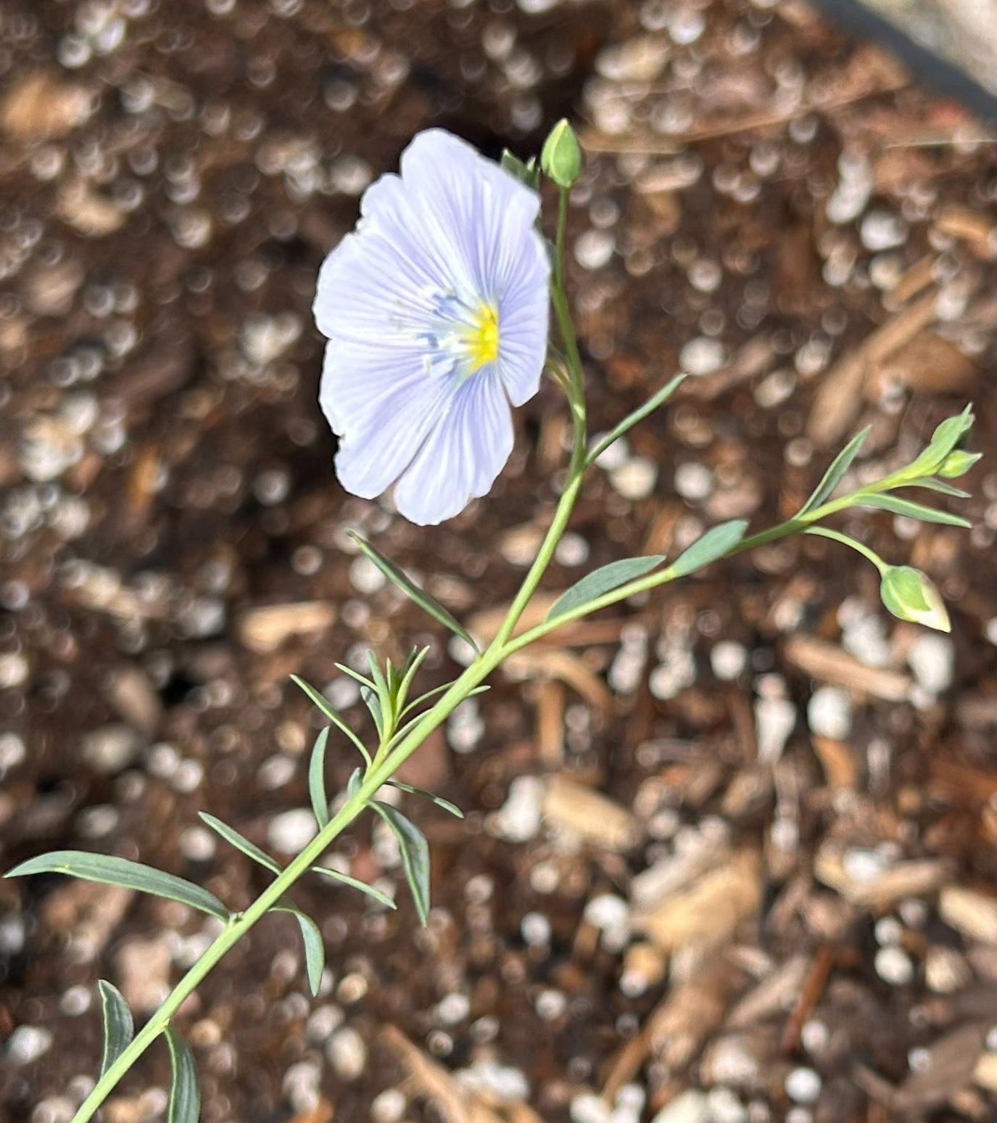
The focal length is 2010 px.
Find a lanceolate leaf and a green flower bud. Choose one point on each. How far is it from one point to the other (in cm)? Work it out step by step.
Lanceolate leaf: at (122, 877), depth ≈ 16.3 cm
Green flower bud: at (913, 598), depth ≈ 15.4 cm
Gap across the image ≈ 6.6 cm
Depth gap = 16.3 − 15.4 = 0.9 cm
Distance = √(gap across the image² + depth gap²) = √(6.6² + 0.9²) = 6.7 cm
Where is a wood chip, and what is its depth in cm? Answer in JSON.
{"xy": [860, 368], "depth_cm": 27.1}
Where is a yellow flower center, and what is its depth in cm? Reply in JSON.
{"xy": [483, 336], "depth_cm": 17.1}
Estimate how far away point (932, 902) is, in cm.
24.3
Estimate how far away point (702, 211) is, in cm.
28.3
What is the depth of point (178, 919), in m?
0.245
